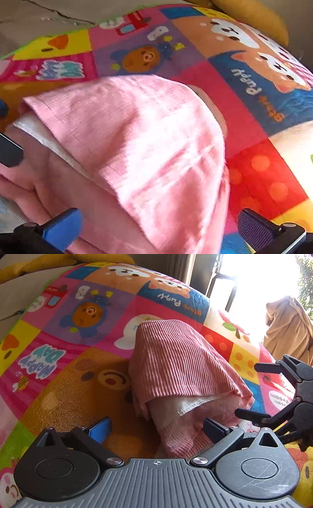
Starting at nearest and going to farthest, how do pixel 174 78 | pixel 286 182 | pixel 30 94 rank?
1. pixel 286 182
2. pixel 30 94
3. pixel 174 78

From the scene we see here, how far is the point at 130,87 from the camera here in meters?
0.23

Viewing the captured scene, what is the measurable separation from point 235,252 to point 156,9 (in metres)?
0.61

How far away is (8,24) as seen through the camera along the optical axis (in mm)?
888

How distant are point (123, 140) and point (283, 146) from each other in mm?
211

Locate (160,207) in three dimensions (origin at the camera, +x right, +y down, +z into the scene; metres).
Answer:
(0.003, 0.056, 0.161)

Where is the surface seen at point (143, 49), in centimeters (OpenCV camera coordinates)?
(-2.7, -16.4, 48.6)

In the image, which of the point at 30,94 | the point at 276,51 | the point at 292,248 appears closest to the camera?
the point at 292,248

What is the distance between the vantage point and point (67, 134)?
181 mm

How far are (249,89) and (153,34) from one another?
10.48 inches

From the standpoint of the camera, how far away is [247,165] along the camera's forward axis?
274mm

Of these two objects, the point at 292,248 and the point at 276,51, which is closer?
the point at 292,248

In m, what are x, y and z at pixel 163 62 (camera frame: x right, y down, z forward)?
(0.013, -0.123, 0.444)

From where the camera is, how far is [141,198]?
15.6 centimetres

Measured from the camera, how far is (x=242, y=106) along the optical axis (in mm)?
330

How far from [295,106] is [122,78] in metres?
0.26

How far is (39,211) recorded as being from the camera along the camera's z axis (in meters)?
0.16

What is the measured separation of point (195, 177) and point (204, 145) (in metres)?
0.04

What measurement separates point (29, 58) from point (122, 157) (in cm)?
45.1

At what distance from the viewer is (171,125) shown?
0.21m

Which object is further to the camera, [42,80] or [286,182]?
[42,80]

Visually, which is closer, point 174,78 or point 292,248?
point 292,248

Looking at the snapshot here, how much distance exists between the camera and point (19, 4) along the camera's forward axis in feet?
4.02
